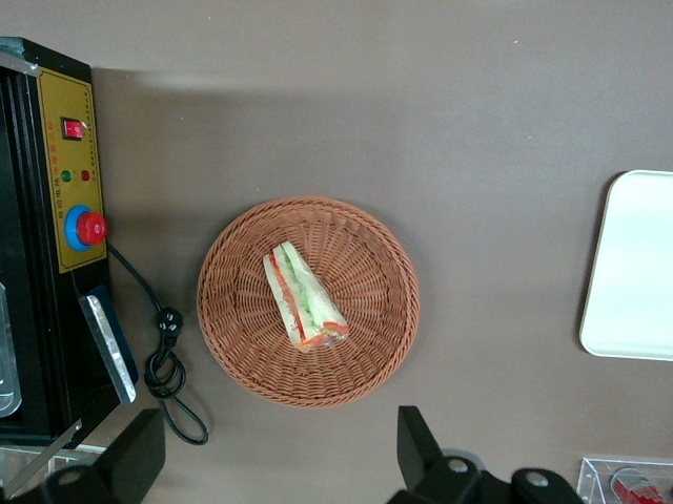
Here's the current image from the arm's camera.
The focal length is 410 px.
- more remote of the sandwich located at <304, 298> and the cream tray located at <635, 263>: The cream tray
